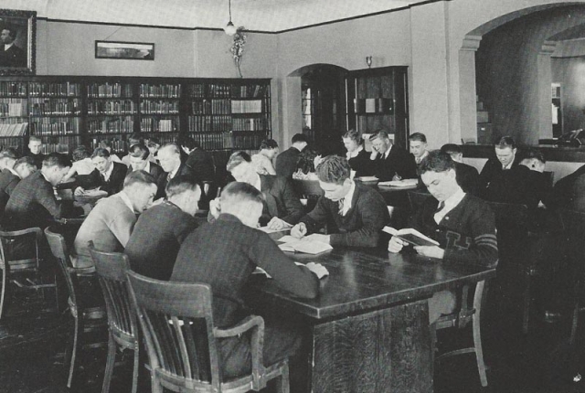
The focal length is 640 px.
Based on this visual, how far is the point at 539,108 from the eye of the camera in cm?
1174

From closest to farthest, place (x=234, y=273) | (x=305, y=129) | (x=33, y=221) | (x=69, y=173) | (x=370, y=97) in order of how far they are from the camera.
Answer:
(x=234, y=273) → (x=33, y=221) → (x=69, y=173) → (x=370, y=97) → (x=305, y=129)

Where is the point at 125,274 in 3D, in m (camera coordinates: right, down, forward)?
(-0.76, 0.36, 2.93)

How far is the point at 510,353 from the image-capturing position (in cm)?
409

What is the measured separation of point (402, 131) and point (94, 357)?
6.23m

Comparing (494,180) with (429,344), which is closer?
(429,344)

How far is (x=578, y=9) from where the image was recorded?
10336 mm

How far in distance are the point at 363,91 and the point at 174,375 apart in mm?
7765

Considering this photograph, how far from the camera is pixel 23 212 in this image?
5473 millimetres

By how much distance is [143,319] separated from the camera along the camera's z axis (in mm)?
2666

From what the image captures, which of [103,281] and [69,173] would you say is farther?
[69,173]

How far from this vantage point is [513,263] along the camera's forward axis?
14.8 feet

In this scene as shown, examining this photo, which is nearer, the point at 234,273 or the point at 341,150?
the point at 234,273

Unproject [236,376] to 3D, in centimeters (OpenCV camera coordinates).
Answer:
(-23, 74, 263)

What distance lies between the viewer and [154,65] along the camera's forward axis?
35.3ft

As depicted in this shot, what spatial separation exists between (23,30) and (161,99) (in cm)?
232

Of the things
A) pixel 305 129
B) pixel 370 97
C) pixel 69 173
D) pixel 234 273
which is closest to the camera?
pixel 234 273

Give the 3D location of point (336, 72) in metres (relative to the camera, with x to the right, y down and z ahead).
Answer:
(0.80, -2.22, 11.52)

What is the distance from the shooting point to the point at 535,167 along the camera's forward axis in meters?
5.97

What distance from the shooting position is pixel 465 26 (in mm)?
8594

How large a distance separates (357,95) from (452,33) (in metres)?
1.78

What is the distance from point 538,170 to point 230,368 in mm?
4303

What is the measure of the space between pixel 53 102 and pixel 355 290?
325 inches
